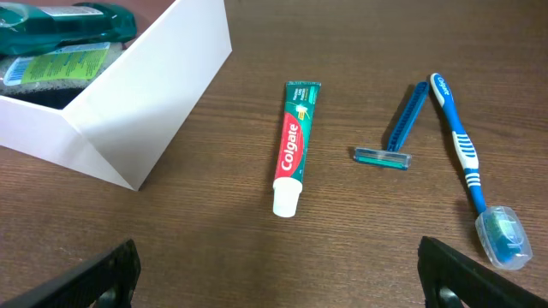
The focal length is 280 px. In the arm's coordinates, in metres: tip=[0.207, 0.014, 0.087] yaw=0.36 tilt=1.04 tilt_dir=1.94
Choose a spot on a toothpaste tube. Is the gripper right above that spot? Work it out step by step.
Toothpaste tube: at (301, 90)
Spot straight below the gripper: (275, 297)
Offset right in the picture ≈ 0.025 m
Offset up in the picture ≈ 0.172 m
Picture right, in the arm's axes = (cos(yaw), sin(yaw)) = (cos(0.36), sin(0.36)) = (0.936, 0.352)
Picture up, in the arm's axes = (-sin(yaw), cos(yaw)) = (-0.352, 0.936)
Move = offset right × picture right + offset up × picture up = 0.025 × (0.936, 0.352) + 0.172 × (-0.352, 0.936) = (-0.037, 0.170) m
New position = tip + move = (0.207, 0.014) + (-0.037, 0.170) = (0.170, 0.184) m
Length of the move = √((-0.037)² + 0.170²) = 0.174 m
Lined up (within 0.02 m)? 0.174 ≥ 0.02, so no
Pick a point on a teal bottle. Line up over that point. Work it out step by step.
Teal bottle: at (38, 28)
Spot straight below the gripper: (275, 297)
Offset right in the picture ≈ -0.197 m
Offset up in the picture ≈ 0.192 m
Picture right, in the arm's axes = (cos(yaw), sin(yaw)) = (cos(0.36), sin(0.36)) = (0.936, 0.352)
Picture up, in the arm's axes = (-sin(yaw), cos(yaw)) = (-0.352, 0.936)
Move = offset right × picture right + offset up × picture up = -0.197 × (0.936, 0.352) + 0.192 × (-0.352, 0.936) = (-0.252, 0.110) m
New position = tip + move = (0.207, 0.014) + (-0.252, 0.110) = (-0.045, 0.124) m
Length of the move = √((-0.252)² + 0.110²) = 0.275 m
Already lined up (within 0.02 m)? 0.275 ≥ 0.02, so no
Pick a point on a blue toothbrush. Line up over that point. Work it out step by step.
Blue toothbrush: at (501, 232)
Spot straight below the gripper: (275, 297)
Offset right in the picture ≈ 0.142 m
Offset up in the picture ≈ 0.033 m
Picture right, in the arm's axes = (cos(yaw), sin(yaw)) = (cos(0.36), sin(0.36)) = (0.936, 0.352)
Picture up, in the arm's axes = (-sin(yaw), cos(yaw)) = (-0.352, 0.936)
Move = offset right × picture right + offset up × picture up = 0.142 × (0.936, 0.352) + 0.033 × (-0.352, 0.936) = (0.121, 0.081) m
New position = tip + move = (0.207, 0.014) + (0.121, 0.081) = (0.328, 0.095) m
Length of the move = √(0.121² + 0.081²) = 0.146 m
Already lined up (within 0.02 m)? 0.146 ≥ 0.02, so no
